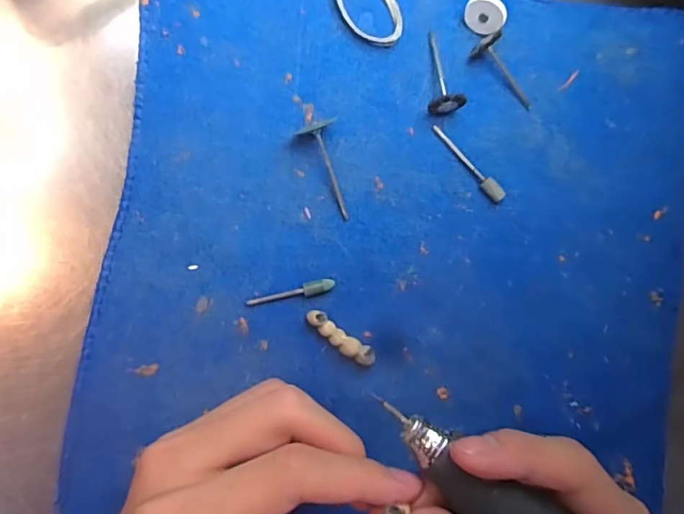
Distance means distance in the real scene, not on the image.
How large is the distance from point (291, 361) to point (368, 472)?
0.077m

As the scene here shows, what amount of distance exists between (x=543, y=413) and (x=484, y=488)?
0.323ft

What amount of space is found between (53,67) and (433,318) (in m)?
0.386

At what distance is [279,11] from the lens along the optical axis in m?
0.247

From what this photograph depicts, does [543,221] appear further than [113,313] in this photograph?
Yes

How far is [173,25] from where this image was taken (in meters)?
0.238

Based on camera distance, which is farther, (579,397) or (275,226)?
(579,397)

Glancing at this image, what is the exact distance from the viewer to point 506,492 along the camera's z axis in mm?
186

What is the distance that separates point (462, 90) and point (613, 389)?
17.2 cm

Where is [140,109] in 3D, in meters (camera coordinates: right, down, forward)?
(-0.091, -0.067, 0.234)

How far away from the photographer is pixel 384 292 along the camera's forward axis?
25.6 cm

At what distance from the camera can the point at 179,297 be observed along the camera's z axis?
9.45 inches

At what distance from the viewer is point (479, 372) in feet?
0.868

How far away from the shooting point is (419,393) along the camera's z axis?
0.849 ft

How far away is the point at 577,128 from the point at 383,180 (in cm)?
10.9

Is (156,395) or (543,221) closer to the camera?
(156,395)

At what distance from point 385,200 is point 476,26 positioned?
3.95 inches

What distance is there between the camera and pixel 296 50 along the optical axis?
249mm

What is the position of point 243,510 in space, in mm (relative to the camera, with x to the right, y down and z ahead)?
(-32, 81, 171)

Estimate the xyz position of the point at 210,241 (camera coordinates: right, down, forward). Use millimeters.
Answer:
(-61, -7, 240)

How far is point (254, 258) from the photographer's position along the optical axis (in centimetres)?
24.4
